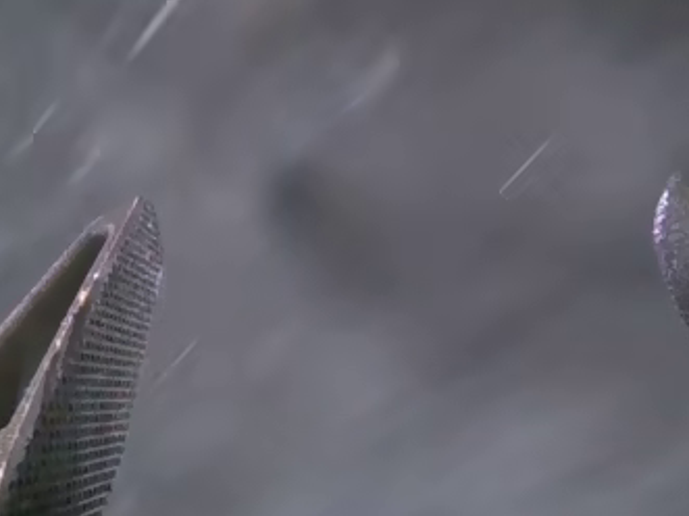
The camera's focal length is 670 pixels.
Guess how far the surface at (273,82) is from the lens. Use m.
0.148 m
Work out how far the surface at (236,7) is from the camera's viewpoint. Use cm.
14.1 cm
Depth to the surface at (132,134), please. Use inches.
6.0 in
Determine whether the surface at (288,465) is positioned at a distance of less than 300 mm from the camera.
Yes
